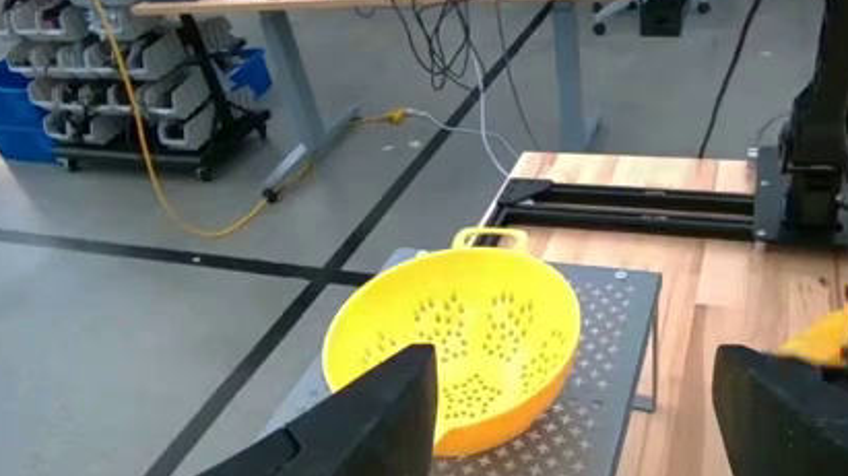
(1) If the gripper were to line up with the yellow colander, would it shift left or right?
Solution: left
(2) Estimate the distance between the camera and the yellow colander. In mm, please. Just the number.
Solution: 456
